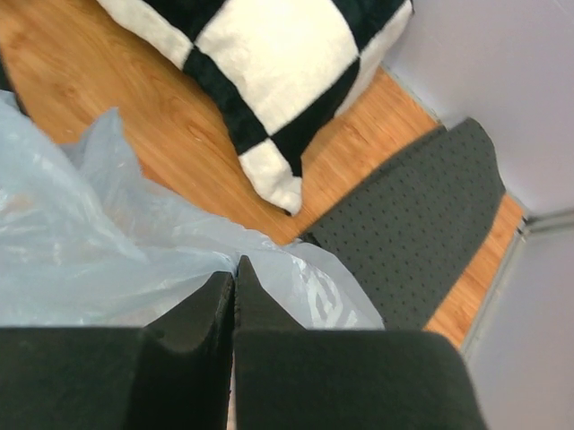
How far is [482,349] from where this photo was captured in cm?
68.5

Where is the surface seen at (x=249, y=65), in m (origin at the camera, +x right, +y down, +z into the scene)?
(-0.043, -0.171, 0.437)

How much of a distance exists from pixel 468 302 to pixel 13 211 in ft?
2.226

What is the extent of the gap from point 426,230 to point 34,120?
57.3cm

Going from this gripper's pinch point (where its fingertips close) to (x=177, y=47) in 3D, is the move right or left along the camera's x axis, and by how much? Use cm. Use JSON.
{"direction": "left", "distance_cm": 11.4}

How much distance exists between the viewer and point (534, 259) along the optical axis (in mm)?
747

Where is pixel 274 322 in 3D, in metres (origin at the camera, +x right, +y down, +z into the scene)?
(-0.003, 0.023, 0.083)

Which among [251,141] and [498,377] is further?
[498,377]

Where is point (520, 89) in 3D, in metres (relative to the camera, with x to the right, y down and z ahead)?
(0.364, -0.198, 0.634)

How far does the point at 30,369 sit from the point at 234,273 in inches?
3.66

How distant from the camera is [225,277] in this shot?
11.5cm

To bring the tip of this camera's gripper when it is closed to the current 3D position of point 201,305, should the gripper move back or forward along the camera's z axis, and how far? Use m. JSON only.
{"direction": "back", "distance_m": 0.056}

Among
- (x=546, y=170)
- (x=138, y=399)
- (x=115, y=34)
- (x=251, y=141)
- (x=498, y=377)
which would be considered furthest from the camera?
(x=546, y=170)

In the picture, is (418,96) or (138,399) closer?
(138,399)

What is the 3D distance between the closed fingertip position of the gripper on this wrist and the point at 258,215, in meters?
0.402

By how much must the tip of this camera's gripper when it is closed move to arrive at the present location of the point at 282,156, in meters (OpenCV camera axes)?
(0.012, -0.091, 0.328)

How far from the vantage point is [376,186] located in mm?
603

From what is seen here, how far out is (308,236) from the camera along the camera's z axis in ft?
1.806

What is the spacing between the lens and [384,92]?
69.6cm

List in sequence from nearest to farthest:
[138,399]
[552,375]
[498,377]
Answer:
[138,399] < [552,375] < [498,377]

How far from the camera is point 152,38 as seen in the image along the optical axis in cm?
45.5

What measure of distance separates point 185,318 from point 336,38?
1.439 ft

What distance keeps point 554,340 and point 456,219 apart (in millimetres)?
223

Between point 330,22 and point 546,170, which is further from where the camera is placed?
point 546,170

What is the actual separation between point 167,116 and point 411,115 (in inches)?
16.98

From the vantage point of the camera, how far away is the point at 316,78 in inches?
17.64

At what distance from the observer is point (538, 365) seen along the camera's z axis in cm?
59.7
